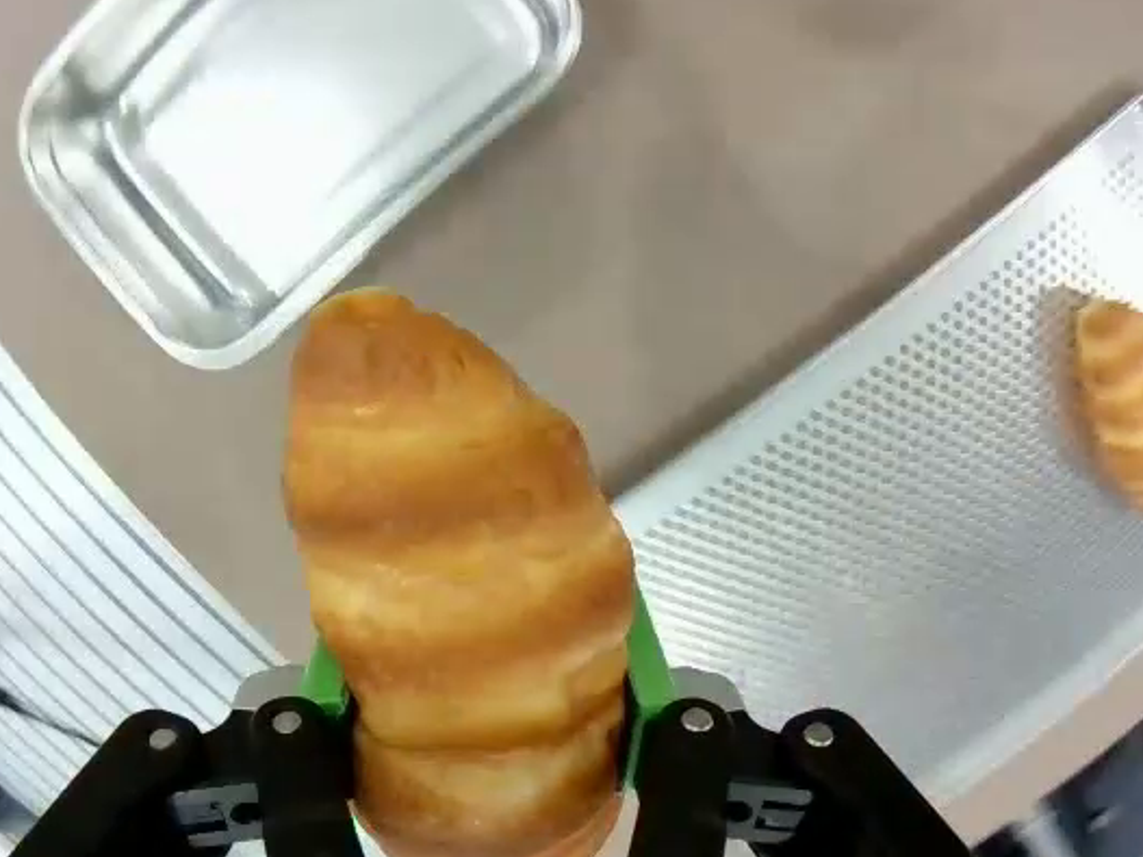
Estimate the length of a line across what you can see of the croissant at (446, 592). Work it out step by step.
True size ~ 4.6 cm
Edges: (317, 622), (630, 550)
Apparent size = sqrt((630 - 317)**2 + (622 - 550)**2) = 321 px
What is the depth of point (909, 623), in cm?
35.0
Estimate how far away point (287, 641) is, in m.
0.368
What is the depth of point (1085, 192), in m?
0.277
